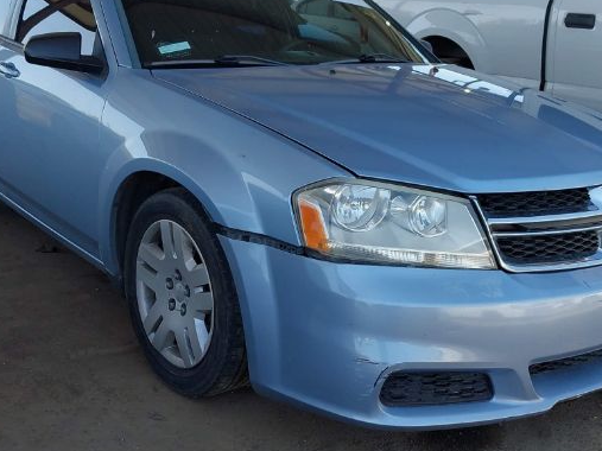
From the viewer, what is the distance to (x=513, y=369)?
2.41 metres

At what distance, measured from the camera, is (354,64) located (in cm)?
359

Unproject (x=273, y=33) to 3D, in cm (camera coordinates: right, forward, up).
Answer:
(-12, 360, 82)

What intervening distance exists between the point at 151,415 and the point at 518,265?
135 centimetres

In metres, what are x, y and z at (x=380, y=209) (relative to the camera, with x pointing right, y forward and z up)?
(0.23, 2.39, 0.05)

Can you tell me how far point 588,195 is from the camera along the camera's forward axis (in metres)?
2.61

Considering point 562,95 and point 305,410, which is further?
point 562,95

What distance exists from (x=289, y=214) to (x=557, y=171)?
848 mm

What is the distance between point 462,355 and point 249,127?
94 cm

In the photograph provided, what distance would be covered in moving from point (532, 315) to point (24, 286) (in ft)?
8.65

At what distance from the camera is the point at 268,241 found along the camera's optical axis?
2455 millimetres

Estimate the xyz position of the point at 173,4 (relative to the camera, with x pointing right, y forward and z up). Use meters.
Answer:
(-0.52, 3.46, 0.91)

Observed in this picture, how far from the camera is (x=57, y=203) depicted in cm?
361

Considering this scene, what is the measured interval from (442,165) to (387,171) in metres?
0.18

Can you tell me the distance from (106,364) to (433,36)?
4.07 m

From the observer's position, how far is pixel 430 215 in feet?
7.88

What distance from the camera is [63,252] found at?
4.57 meters

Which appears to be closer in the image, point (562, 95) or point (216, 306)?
point (216, 306)

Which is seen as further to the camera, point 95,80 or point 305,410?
point 95,80

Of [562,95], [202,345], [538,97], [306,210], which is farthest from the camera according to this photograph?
[562,95]

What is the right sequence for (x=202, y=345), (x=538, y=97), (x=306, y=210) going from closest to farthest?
(x=306, y=210) → (x=202, y=345) → (x=538, y=97)

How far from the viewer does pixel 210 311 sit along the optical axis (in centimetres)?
276

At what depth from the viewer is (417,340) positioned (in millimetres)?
2320
